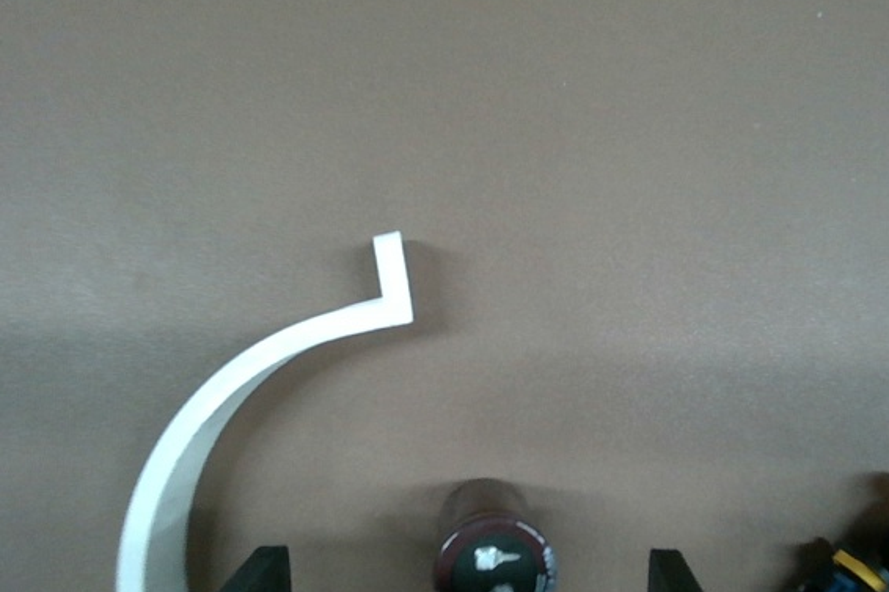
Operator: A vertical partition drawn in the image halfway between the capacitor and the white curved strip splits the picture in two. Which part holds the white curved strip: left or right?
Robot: left
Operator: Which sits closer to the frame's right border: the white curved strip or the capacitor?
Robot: the capacitor
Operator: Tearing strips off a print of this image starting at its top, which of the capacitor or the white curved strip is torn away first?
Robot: the white curved strip
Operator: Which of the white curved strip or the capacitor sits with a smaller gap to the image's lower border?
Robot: the capacitor
